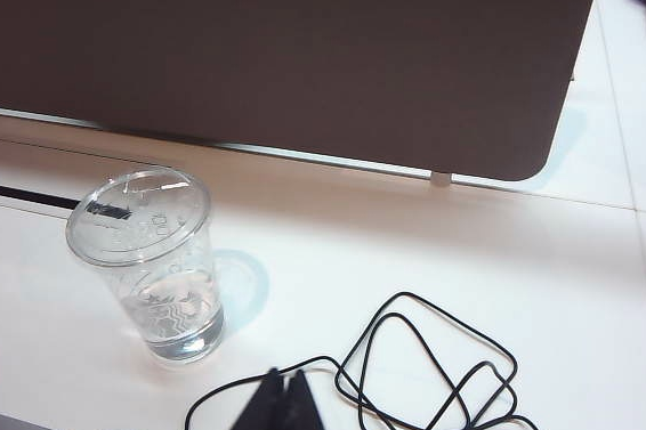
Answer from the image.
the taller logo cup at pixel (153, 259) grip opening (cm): 7.9
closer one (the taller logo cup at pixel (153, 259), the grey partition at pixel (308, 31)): taller logo cup
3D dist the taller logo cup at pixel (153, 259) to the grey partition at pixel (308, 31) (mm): 254
